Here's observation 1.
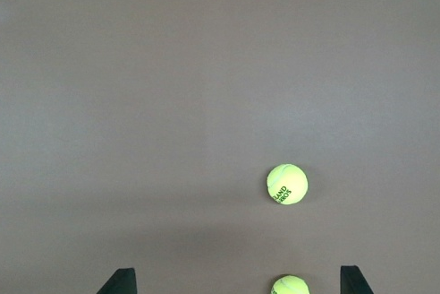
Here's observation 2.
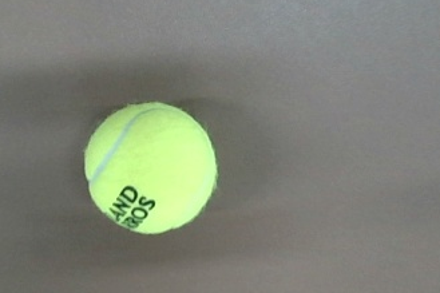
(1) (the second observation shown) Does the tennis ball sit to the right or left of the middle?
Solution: left
